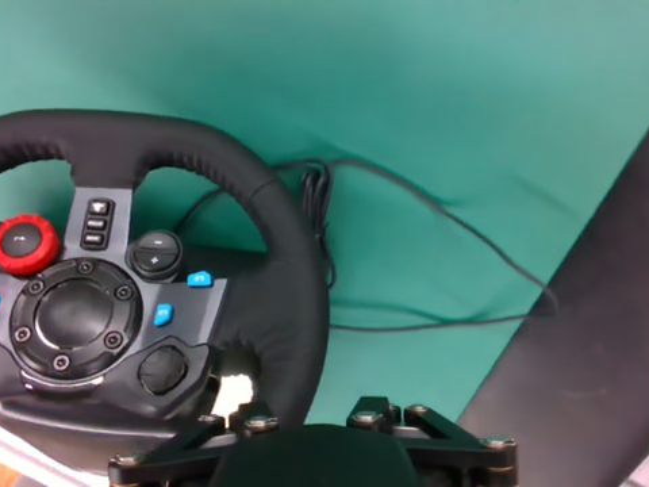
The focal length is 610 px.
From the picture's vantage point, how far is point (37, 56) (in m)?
0.454

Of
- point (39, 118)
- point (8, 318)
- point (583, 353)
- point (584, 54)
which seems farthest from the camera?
point (583, 353)

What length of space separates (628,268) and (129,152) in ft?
1.197

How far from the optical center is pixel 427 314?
0.500m

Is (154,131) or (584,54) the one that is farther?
(584,54)

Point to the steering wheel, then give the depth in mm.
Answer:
[273,271], 336 mm

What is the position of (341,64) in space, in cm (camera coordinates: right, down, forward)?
(1.2, -12.9, 44.3)

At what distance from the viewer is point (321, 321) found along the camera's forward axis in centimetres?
32.7

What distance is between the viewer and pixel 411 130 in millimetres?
455

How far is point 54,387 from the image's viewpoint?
0.319 meters

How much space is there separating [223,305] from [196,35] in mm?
216

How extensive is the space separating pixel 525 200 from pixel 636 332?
13.0 centimetres

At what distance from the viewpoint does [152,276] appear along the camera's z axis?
34.5 centimetres

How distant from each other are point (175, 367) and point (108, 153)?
138mm

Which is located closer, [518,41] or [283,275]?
[283,275]

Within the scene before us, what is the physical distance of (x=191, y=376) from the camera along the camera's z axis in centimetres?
31.8

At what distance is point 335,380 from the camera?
0.524 meters

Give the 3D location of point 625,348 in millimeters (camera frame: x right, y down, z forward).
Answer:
(230, 80, 471)
